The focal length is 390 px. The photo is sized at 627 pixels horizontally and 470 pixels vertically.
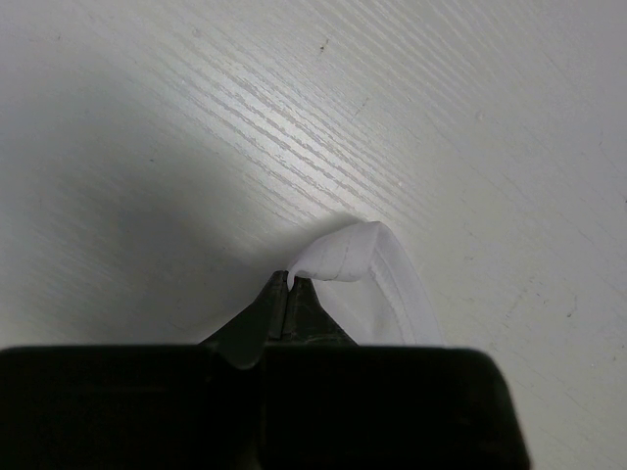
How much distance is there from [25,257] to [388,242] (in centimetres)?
13.2

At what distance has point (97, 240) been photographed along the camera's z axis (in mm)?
133

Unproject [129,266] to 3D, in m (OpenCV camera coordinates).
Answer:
(-0.063, 0.010, 0.137)

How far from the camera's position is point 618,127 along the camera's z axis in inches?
6.77

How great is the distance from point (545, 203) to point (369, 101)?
9.4 centimetres

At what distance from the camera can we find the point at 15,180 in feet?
0.407

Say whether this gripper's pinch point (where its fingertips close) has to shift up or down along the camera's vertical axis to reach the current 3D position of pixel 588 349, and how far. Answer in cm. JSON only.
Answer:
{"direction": "down", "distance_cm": 4.0}

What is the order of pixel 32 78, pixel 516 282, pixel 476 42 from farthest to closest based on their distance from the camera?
pixel 516 282, pixel 476 42, pixel 32 78

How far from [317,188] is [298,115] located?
2.8cm

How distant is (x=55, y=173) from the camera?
4.97 inches

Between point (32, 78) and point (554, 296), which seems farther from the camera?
point (554, 296)

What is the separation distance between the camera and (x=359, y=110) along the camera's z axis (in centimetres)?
14.4

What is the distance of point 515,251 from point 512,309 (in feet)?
0.093

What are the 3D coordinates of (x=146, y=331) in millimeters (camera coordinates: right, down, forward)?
(-60, 35, 143)

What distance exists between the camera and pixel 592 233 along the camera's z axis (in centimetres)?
18.0

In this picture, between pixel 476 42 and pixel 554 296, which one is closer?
pixel 476 42

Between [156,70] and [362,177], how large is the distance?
0.270ft

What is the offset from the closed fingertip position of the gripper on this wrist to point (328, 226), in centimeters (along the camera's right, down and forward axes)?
(1.4, -2.1, 0.1)

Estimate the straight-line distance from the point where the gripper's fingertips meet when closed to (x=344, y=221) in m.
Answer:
0.031

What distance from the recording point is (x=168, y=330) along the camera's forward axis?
0.145 meters

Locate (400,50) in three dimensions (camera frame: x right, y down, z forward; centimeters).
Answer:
(3.5, -7.1, 14.3)

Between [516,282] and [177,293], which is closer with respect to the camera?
[177,293]

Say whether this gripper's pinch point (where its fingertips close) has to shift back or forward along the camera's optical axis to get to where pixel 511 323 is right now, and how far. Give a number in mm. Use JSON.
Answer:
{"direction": "forward", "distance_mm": 30}

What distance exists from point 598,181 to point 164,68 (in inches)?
7.50

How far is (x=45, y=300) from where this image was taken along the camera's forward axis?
133 millimetres

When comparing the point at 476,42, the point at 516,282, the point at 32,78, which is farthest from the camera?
the point at 516,282

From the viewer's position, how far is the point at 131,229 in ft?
0.442
